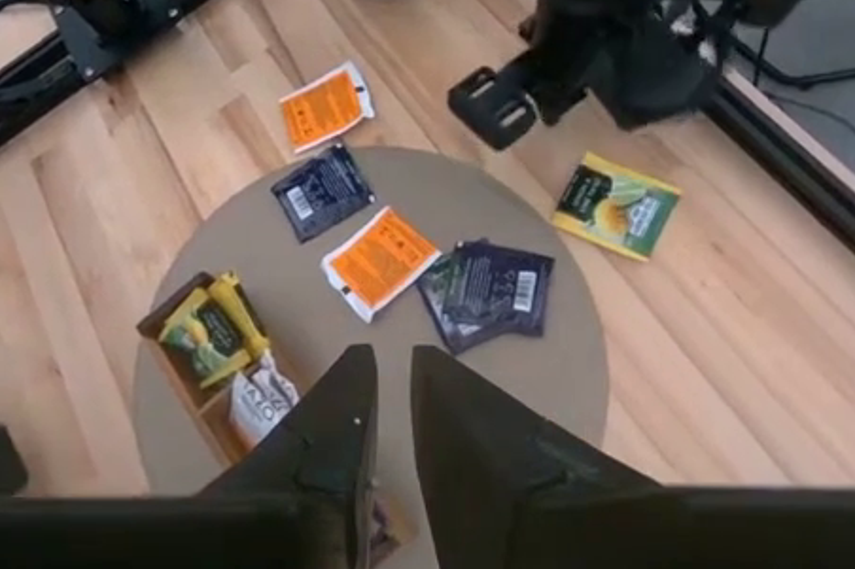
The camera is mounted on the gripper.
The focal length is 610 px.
**How wide is the yellow-green packet at column 615, row 205, so I know how far to open the claw? Measure in metres. A rough figure will do. Just the number.**
0.07

**How wide is the orange packet at column 388, row 254 where the fingers would close on it? Measure in metres. A rough figure will do. Just the number.**
0.08

**Measure the width of the dark blue tea packet at column 320, row 193 from the image. Measure in metres. A rough figure will do. Just the number.**
0.07

**Tell me how far into the scene the orange packet at column 388, row 254 sits, measured from the camera. Measure in metres. A rough figure will do. Just the number.**
0.50

**Depth of the yellow-green packet at column 615, row 205 from the viewer? Measure in metres. A rough figure will do. Just the number.**
0.46

**What depth would a depth sensor at the camera report for the dark blue tea packet at column 320, row 193? Measure in metres. A rough figure will do. Just the number.**
0.53

**Based on this photo, what's the distance between the yellow-green packet at column 615, row 205 and the orange packet at column 388, row 254? Measure in metres. A rough figure will do. Just the number.**
0.18

